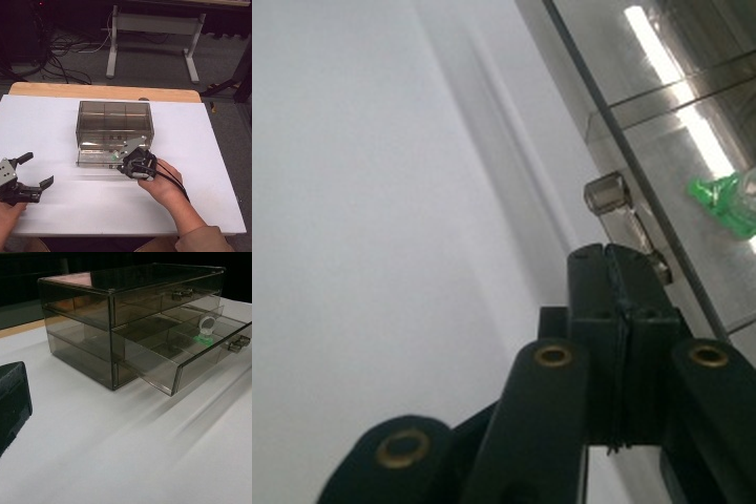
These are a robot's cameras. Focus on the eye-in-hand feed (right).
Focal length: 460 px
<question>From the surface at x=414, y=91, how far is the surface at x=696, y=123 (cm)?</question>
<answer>About 11.5 cm.</answer>
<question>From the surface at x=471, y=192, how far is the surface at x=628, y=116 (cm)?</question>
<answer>About 7.2 cm.</answer>
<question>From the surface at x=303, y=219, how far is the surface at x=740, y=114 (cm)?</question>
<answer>About 17.2 cm.</answer>
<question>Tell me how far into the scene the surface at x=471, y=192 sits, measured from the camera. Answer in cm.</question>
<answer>About 17.5 cm.</answer>
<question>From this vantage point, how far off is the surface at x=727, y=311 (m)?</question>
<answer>About 0.158 m.</answer>
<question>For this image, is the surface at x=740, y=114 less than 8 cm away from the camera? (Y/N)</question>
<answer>N.</answer>
